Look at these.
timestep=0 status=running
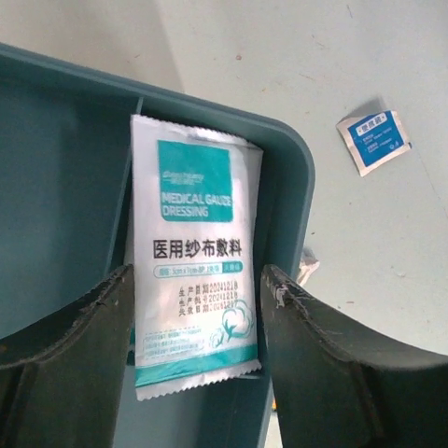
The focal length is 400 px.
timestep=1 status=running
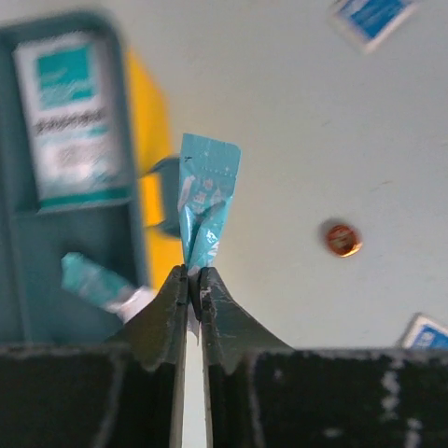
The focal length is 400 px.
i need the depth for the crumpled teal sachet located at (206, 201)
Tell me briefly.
130 mm or so.

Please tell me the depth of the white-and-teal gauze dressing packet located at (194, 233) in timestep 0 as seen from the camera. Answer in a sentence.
The camera is 163 mm from the white-and-teal gauze dressing packet located at (194, 233) in timestep 0.

